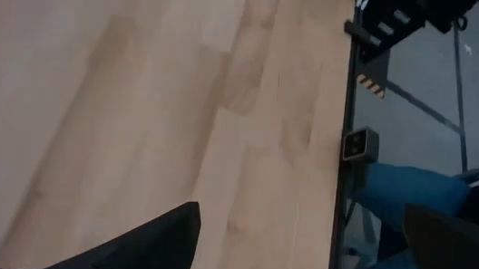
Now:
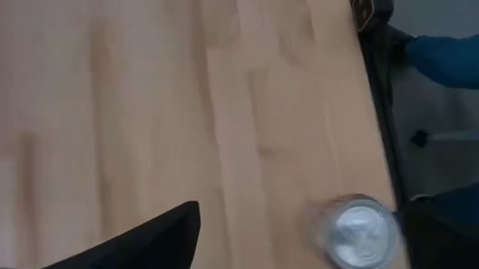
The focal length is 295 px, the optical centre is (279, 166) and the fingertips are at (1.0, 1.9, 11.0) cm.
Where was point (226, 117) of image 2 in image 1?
[210, 179]
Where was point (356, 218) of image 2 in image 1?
out of view
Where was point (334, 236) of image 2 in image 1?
out of view
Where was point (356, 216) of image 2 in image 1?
out of view
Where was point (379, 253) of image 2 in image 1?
out of view
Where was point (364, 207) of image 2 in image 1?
out of view
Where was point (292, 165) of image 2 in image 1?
[251, 251]
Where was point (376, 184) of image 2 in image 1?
out of view
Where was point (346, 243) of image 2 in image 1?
out of view
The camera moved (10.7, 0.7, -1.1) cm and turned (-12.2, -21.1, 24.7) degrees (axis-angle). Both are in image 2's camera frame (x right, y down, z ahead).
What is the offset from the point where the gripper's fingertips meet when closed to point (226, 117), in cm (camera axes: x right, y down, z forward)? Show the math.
Match in image 1: (210, 179)
Lens distortion: small
Corrected for the turn = (210, 179) rotated by (12.2, 21.1, -24.7) degrees = (315, 122)
Shift in x = 315 - 226 = 89 px
Pixels from centre = 315 - 279 = 36 px
Depth = (focal length * move right - pixels from centre * move ahead) / shift = (295 * 10.7 - 36 * (-1.1)) / 89 = (3156.5 - (-39.6)) / 89 = 3196.1 / 89 = 35.9 cm
Right of the camera = (x - centre x) * depth / focal length = (226 - 279) * 35.9 / 295 = -6.4 cm
Down from the camera = (y - centre y) * depth / focal length = (117 - 166) * 35.9 / 295 = -6.0 cm
Offset = (right, down, depth) - fingertips = (-6.4, -6.0, 35.9) - (1.0, 1.9, 11.0) = (-7.4, -7.9, 24.9) cm
Would closing now pinch that exact spot? no
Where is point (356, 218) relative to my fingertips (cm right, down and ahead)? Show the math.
Match in image 1: out of view, so can't triangulate
Estimated depth ≈ 22.9 cm
Right of the camera = (x - centre x) * depth / focal length = (356 - 279) * 22.9 / 295 = 6.0 cm
Down from the camera = (y - centre y) * depth / focal length = (218 - 166) * 22.9 / 295 = 4.0 cm
Offset = (right, down, depth) - fingertips = (6.0, 4.0, 22.9) - (1.0, 1.9, 11.0) = (5.0, 2.1, 11.9) cm
Would closing now pinch that exact spot? no
